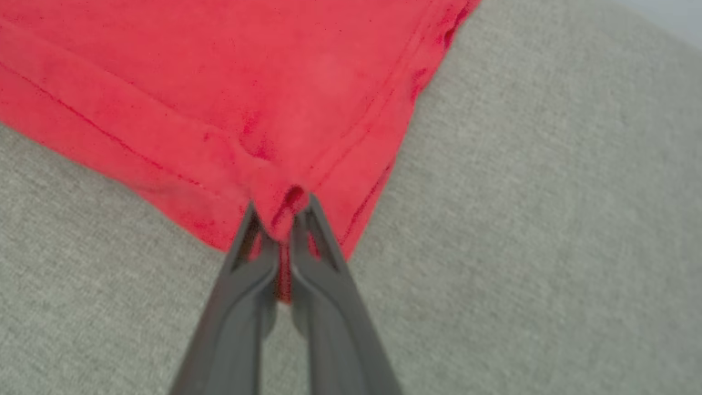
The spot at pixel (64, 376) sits 123 mm from the camera.
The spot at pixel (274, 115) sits 164 mm from the camera.
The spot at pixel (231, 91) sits 166 mm from the camera.
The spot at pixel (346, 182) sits 159 mm from the camera.
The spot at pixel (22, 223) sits 132 mm from the camera.
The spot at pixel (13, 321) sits 123 mm from the camera.
